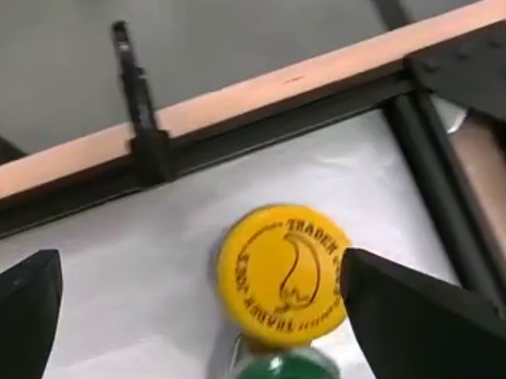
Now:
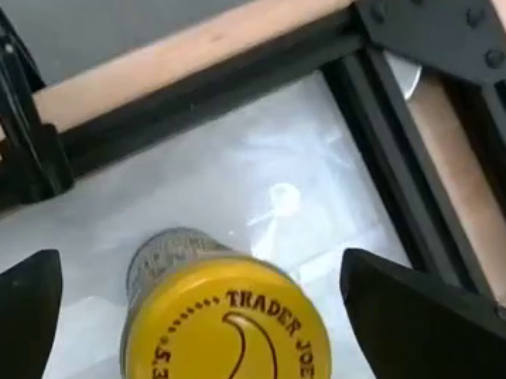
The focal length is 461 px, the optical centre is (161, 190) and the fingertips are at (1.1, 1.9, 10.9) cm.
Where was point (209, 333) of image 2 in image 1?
[275, 244]
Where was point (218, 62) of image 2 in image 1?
[293, 97]
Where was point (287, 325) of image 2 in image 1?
[327, 247]
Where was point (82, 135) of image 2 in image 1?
[185, 142]
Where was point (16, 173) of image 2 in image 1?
[142, 161]
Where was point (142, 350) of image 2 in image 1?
[229, 254]
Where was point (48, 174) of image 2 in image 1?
[162, 166]
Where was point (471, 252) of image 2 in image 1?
out of view
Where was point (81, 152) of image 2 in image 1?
[183, 154]
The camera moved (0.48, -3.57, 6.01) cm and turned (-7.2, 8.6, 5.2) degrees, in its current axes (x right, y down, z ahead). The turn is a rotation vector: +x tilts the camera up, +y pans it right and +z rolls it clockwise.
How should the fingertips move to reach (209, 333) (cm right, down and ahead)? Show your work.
Match in image 1: (275, 244)
Lens distortion: small
Without the rotation = (275, 244) rotated by (7.2, -8.6, -5.2) degrees = (205, 178)
Parallax in y = 178 - 333 = -155 px
Pixels from centre = 178 - 190 = -12 px
Depth = (focal length * move down - pixels from centre * move ahead) / parallax = (461 * (-3.57) - (-12) * 6.01) / (-155) = (-1645.77 - (-72.12)) / (-155) = -1573.65 / (-155) = 10.2 cm
Right of the camera = (x - centre x) * depth / focal length = (209 - 161) * 10.2 / 461 = 1.1 cm
Down from the camera = (y - centre y) * depth / focal length = (333 - 190) * 10.2 / 461 = 3.2 cm
From the fingertips = (right, down, depth) - fingertips = (1.1, 3.2, 10.2) - (1.1, 1.9, 10.9) = (0.0, 1.3, -0.7) cm
Between the fingers? yes
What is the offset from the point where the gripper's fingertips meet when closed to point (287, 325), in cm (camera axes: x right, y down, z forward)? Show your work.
Match in image 1: (327, 247)
Lens distortion: small
Without the rotation = (327, 247) rotated by (7.2, -8.6, -5.2) degrees = (253, 176)
Parallax in y = 176 - 325 = -149 px
Pixels from centre = 176 - 190 = -14 px
Depth = (focal length * move down - pixels from centre * move ahead) / parallax = (461 * (-3.57) - (-14) * 6.01) / (-149) = (-1645.77 - (-84.14)) / (-149) = -1561.63 / (-149) = 10.5 cm
Right of the camera = (x - centre x) * depth / focal length = (287 - 161) * 10.5 / 461 = 2.9 cm
Down from the camera = (y - centre y) * depth / focal length = (325 - 190) * 10.5 / 461 = 3.1 cm
From the fingertips = (right, down, depth) - fingertips = (2.9, 3.1, 10.5) - (1.1, 1.9, 10.9) = (1.8, 1.2, -0.4) cm
Between the fingers? maybe
